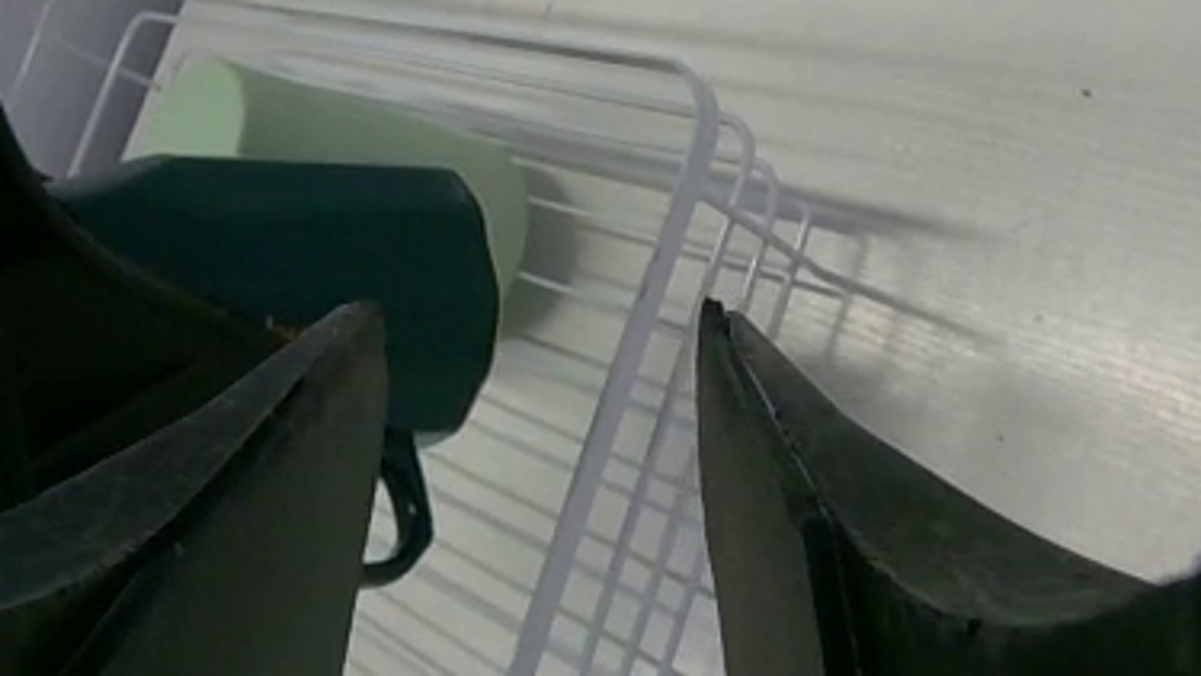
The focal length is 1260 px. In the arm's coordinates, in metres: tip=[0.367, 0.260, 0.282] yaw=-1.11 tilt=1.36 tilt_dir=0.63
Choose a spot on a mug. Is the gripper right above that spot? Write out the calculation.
Mug: at (299, 270)
Spot straight below the gripper: (1176, 565)
Error right in the picture ~ -0.149 m
Error up in the picture ~ 0.066 m
Picture right, in the arm's axes = (cos(yaw), sin(yaw)) = (cos(-1.11), sin(-1.11)) = (0.445, -0.896)
Picture up, in the arm's axes = (-sin(yaw), cos(yaw)) = (0.896, 0.445)
Move = error right * picture right + error up * picture up = -0.149 * (0.445, -0.896) + 0.066 * (0.896, 0.445) = (-0.007, 0.163) m
Target = tip + move = (0.367, 0.260) + (-0.007, 0.163) = (0.360, 0.423) m
Length of the move = sqrt((-0.007)**2 + 0.163**2) = 0.163 m
Lined up (within 0.02 m)? 0.163 >= 0.02, so no
